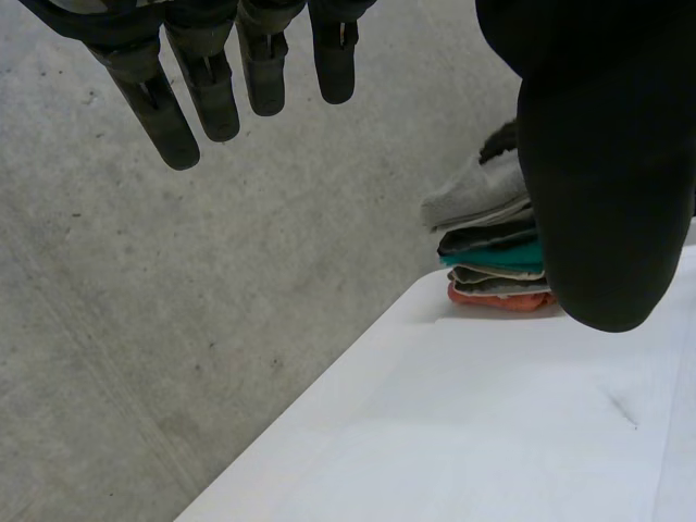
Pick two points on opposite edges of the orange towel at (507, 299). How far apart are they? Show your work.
Real size ≈ 16.8 cm
Edge pixels: (448, 293), (550, 304)
Apparent size = √((550 − 448)² + (304 − 293)²) = 103 px
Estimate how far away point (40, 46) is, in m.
0.580
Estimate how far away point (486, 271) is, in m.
0.606
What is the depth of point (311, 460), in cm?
55.0
